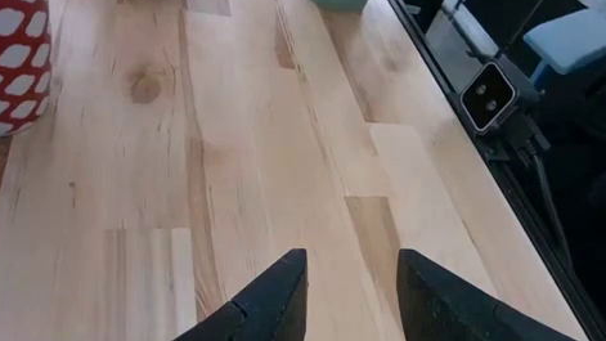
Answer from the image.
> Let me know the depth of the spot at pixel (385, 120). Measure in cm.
32.5 cm.
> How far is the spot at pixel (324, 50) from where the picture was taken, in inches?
14.4 in.
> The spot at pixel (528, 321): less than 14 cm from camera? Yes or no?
Yes.
